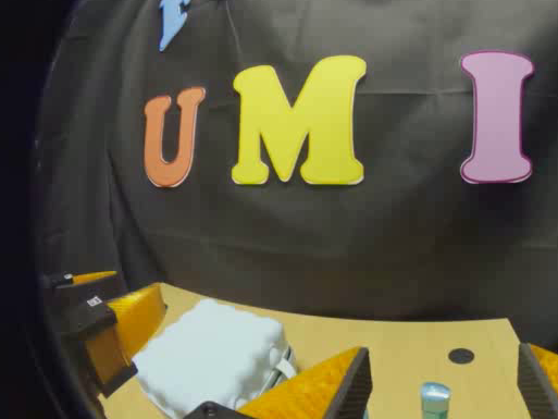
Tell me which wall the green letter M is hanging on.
The letter M is yellow, not green, and it hangs on a black fabric backdrop.
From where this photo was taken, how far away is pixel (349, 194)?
78.0 centimeters
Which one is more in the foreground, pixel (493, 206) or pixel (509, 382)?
pixel (509, 382)
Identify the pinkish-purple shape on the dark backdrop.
The letter I
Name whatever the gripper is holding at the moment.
Nothing
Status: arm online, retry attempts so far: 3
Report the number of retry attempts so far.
There have been 3 retry attempts so far.
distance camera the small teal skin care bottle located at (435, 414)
35.1 centimeters
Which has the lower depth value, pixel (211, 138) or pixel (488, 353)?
pixel (488, 353)
